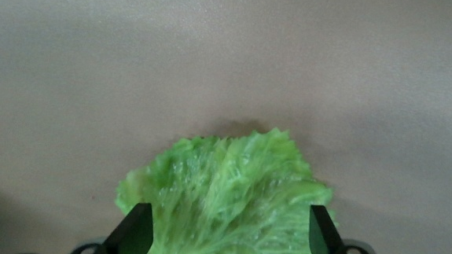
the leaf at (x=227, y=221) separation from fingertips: 0.2 in
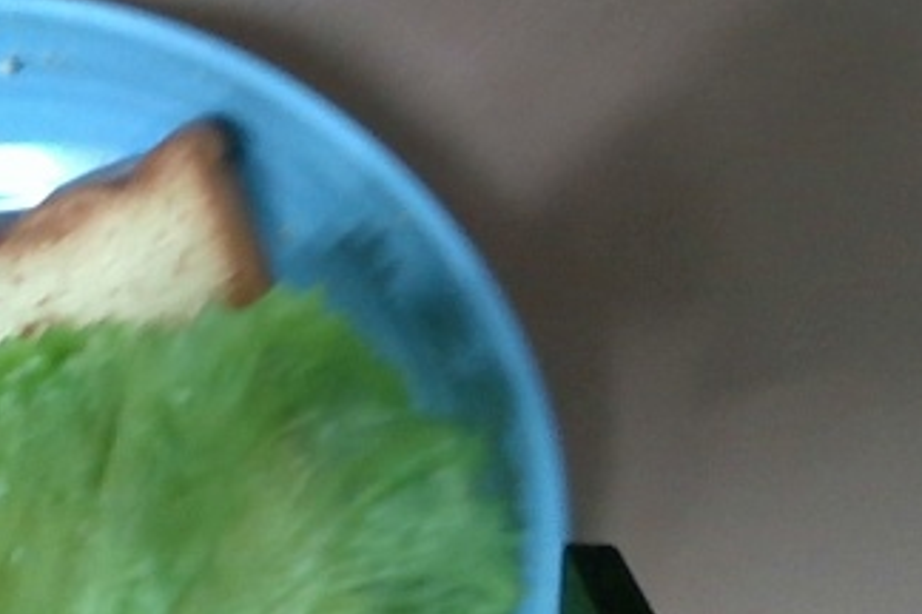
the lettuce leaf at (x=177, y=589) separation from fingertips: 0.8 in
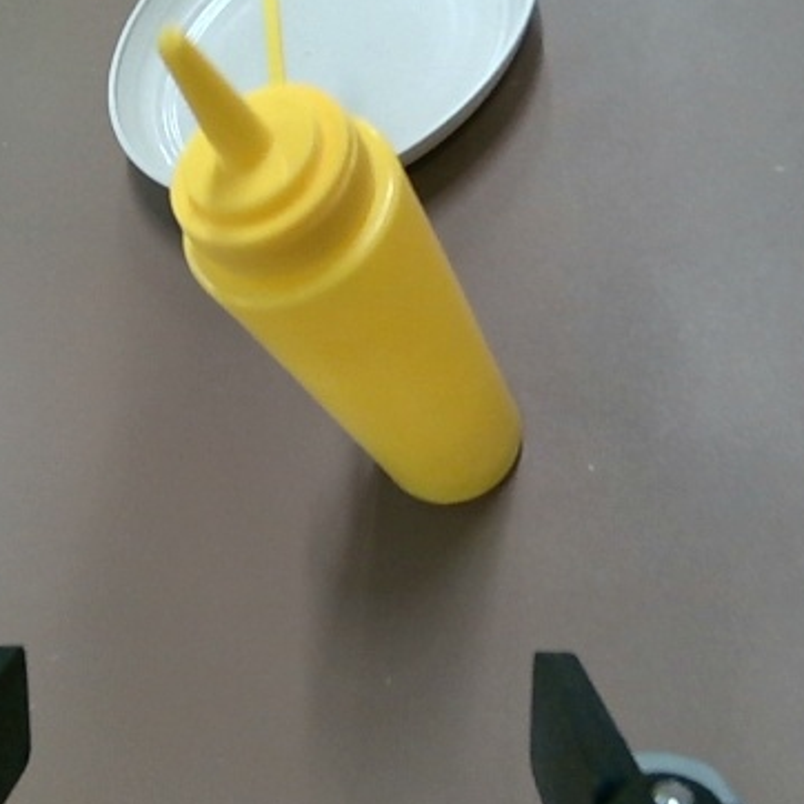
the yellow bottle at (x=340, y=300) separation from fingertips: 2.8 in
